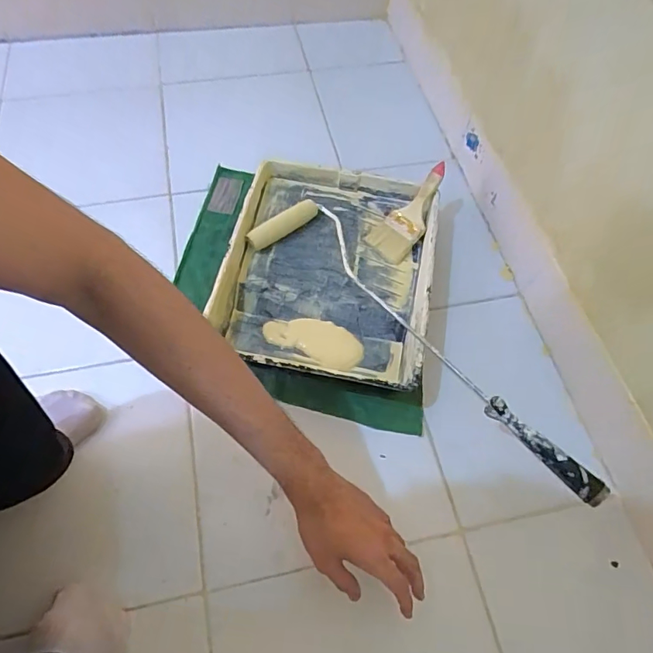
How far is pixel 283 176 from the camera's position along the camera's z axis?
76.9 cm

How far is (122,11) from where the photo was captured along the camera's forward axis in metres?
1.03

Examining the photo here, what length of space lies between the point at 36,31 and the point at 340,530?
3.970 ft

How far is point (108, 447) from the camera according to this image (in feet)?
1.95

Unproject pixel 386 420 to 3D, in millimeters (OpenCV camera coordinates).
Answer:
(79, 122, 626)

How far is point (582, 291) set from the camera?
1.955ft

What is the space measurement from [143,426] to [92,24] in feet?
3.09

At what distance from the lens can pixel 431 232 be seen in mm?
689

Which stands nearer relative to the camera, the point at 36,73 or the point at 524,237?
the point at 524,237

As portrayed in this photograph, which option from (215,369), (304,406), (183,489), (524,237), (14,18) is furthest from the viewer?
(14,18)

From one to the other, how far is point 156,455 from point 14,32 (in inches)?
40.02

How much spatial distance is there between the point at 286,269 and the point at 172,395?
0.24 metres

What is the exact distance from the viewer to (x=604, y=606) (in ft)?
1.80

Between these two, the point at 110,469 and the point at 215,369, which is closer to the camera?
the point at 215,369

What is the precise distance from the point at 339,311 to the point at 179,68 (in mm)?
703

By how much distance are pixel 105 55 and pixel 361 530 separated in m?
1.11

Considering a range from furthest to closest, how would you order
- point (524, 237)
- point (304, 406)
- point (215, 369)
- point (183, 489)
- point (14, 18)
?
point (14, 18)
point (524, 237)
point (304, 406)
point (183, 489)
point (215, 369)

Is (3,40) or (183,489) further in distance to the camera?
(3,40)

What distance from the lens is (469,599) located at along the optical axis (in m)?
0.55

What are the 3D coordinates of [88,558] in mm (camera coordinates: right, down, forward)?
(-261, 255, 522)

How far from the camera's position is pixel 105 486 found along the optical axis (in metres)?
0.57

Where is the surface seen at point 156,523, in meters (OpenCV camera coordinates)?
(-0.198, 0.228, 0.552)

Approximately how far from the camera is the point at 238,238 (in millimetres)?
683
